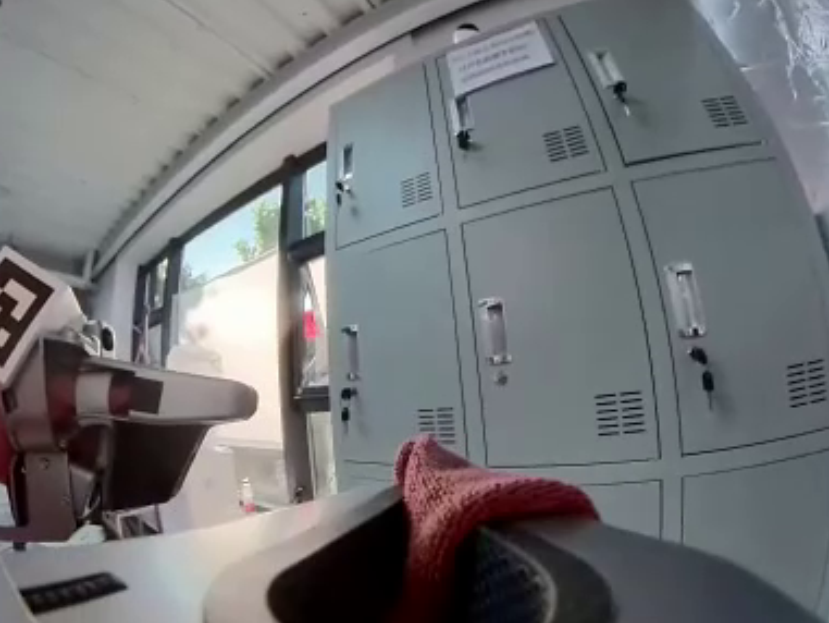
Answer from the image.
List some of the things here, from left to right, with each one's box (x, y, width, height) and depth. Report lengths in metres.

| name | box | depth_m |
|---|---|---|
| gray metal locker | [329, 65, 113, 183] | 0.687 |
| gray metal locker | [329, 231, 139, 233] | 0.604 |
| gray metal locker | [437, 22, 168, 185] | 0.539 |
| gray metal locker | [463, 190, 196, 278] | 0.474 |
| gray metal locker | [581, 481, 80, 57] | 0.399 |

